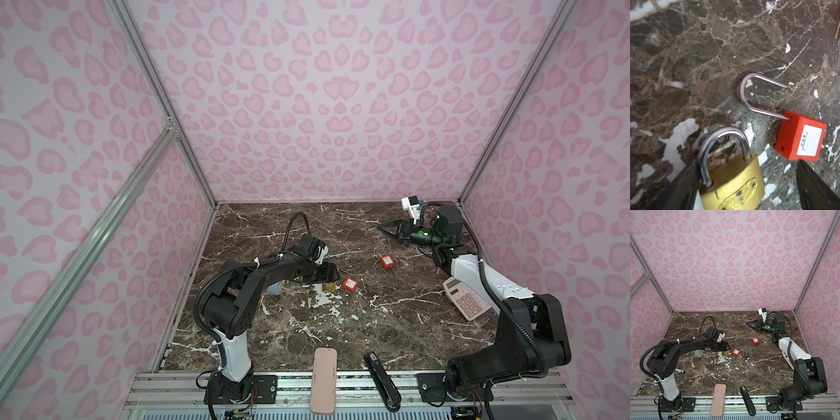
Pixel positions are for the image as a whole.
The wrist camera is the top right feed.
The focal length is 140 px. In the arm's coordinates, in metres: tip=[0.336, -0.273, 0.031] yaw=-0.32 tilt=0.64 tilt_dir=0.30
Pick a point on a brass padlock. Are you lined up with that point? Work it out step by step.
Brass padlock: at (733, 180)
Going straight down, the gripper lands at: (731, 152)
Error right in the image ≈ -0.006 m
Error up in the image ≈ -0.009 m
Image right, in the arm's axes = (cos(yaw), sin(yaw)) = (cos(-0.32), sin(-0.32)) = (0.949, -0.315)
Image up, in the arm's axes = (-sin(yaw), cos(yaw)) = (0.315, 0.949)
Move = error right · image right + error up · image up = -0.006 · (0.949, -0.315) + (-0.009) · (0.315, 0.949) = (-0.009, -0.007) m
New position = tip + move = (0.336, -0.273) + (-0.009, -0.007) = (0.327, -0.280) m
Length of the move = √((-0.009)² + (-0.007)²) = 0.011 m
Lined up (within 0.02 m)? 0.011 < 0.02, so yes
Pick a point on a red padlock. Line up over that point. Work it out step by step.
Red padlock: at (801, 136)
Going straight down, the gripper lands at: (731, 152)
Error right in the image ≈ 0.061 m
Error up in the image ≈ 0.007 m
Image right, in the arm's axes = (cos(yaw), sin(yaw)) = (cos(-0.32), sin(-0.32)) = (0.949, -0.315)
Image up, in the arm's axes = (-sin(yaw), cos(yaw)) = (0.315, 0.949)
Move = error right · image right + error up · image up = 0.061 · (0.949, -0.315) + 0.007 · (0.315, 0.949) = (0.060, -0.013) m
New position = tip + move = (0.336, -0.273) + (0.060, -0.013) = (0.396, -0.286) m
Length of the move = √(0.060² + (-0.013)²) = 0.061 m
Already lined up (within 0.02 m)? 0.061 ≥ 0.02, so no
